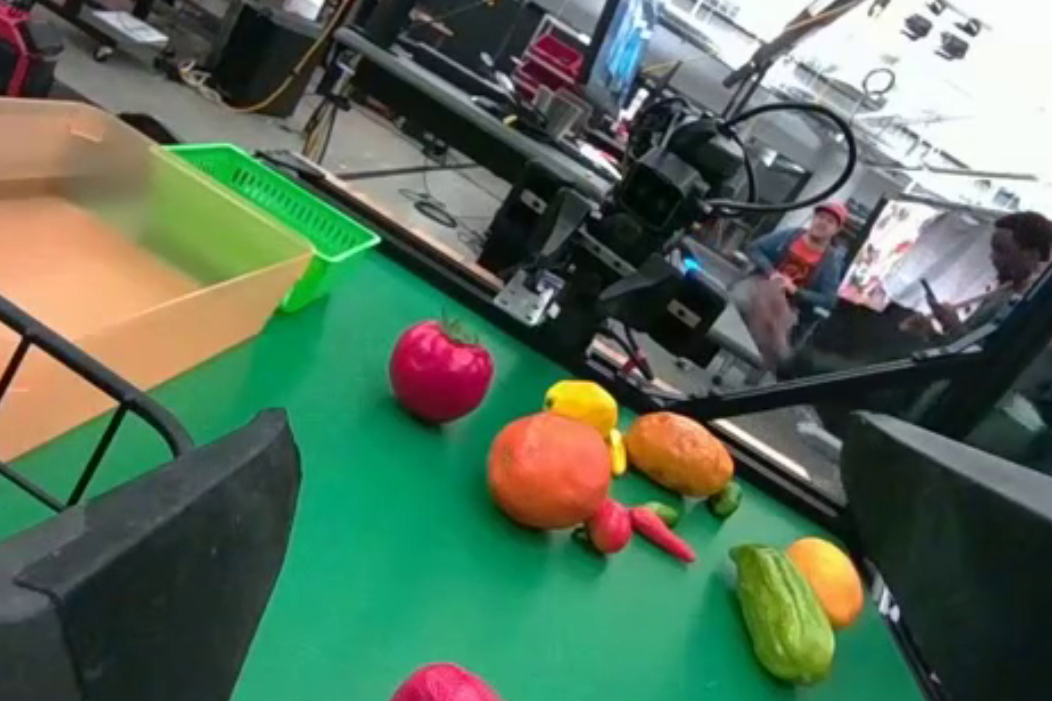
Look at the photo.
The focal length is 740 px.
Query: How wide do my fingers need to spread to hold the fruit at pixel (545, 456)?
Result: About 3 inches
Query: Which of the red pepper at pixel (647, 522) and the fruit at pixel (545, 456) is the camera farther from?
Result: The red pepper
